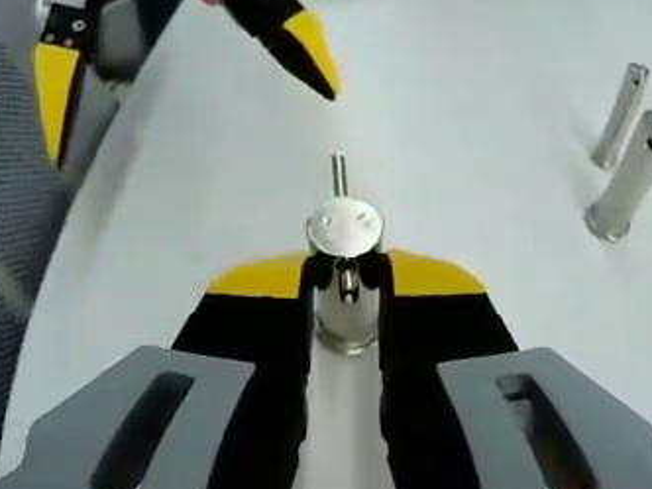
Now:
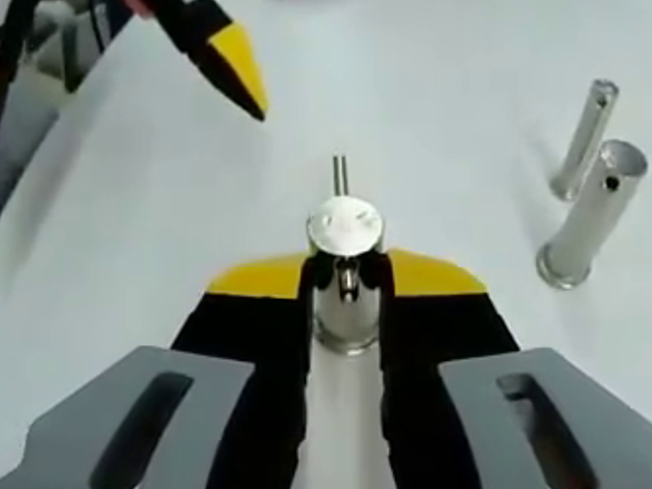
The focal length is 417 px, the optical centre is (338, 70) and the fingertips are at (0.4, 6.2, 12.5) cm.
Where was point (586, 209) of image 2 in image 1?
[627, 170]
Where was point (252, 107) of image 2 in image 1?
[324, 87]
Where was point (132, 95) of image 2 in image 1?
[188, 83]
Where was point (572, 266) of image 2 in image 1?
[617, 220]
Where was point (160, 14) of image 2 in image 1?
[228, 1]
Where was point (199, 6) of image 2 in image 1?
out of view
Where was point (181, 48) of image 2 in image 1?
[252, 32]
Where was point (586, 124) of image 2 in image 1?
[622, 102]
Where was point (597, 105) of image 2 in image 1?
[633, 84]
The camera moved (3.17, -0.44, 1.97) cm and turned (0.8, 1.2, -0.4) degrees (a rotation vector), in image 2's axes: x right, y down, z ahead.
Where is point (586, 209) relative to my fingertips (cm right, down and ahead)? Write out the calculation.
In image 1: (627, 170)
Lens distortion: large, but it mostly cancels out here
With the camera's turn undone = (627, 170) rotated by (-0.8, -1.2, 0.4) degrees = (615, 177)
Shift in y = 177 − 209 = -32 px
Pixels from centre = 177 − 70 = 107 px
Depth = (focal length × move down − pixels from centre × move ahead) ÷ shift = (417 × (-0.44) − 107 × 1.97) ÷ (-32) = (-183.48 − 210.79) ÷ (-32) = -394.27 ÷ (-32) = 12.3 cm
Right of the camera ≈ 8.8 cm
Down from the camera ≈ 4.9 cm
Offset = (right, down, depth) − fingertips = (8.8, 4.9, 12.3) − (0.4, 6.2, 12.5) = (8.4, -1.3, -0.2) cm
Between the fingers? no
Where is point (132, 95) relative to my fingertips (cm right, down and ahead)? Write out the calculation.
In image 1: (188, 83)
Lens distortion: too large to triangulate
Depth by eye ≈ 26.4 cm
Right of the camera ≈ -14.3 cm
Down from the camera ≈ 1.8 cm
Offset = (right, down, depth) − fingertips = (-14.3, 1.8, 26.4) − (0.4, 6.2, 12.5) = (-14.7, -4.4, 13.9) cm
Between the fingers? no
